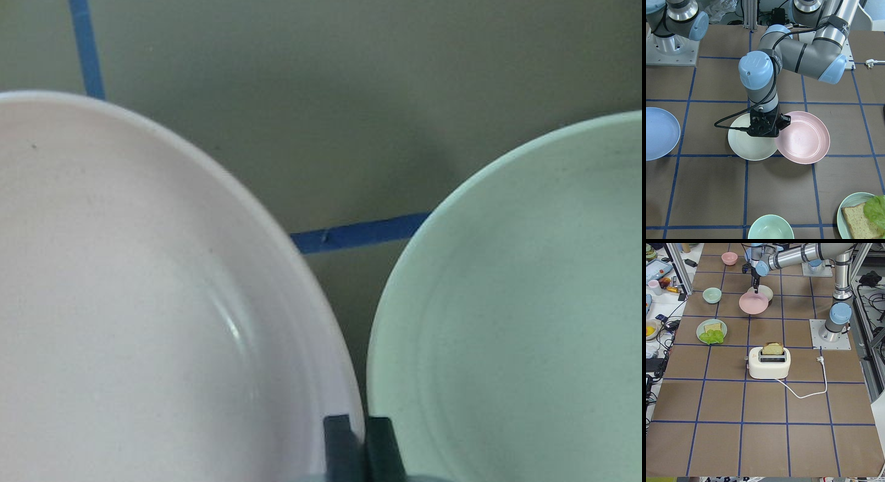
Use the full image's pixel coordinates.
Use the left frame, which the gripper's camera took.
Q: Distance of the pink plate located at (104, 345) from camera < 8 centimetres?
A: No.
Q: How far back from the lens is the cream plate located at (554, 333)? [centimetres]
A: 22.9 centimetres.
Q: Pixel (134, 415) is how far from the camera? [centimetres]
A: 17.7 centimetres.
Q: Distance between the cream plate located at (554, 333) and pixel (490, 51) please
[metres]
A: 0.117 metres.
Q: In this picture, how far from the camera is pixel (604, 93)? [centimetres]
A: 22.3 centimetres.
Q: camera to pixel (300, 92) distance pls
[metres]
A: 0.249 metres.
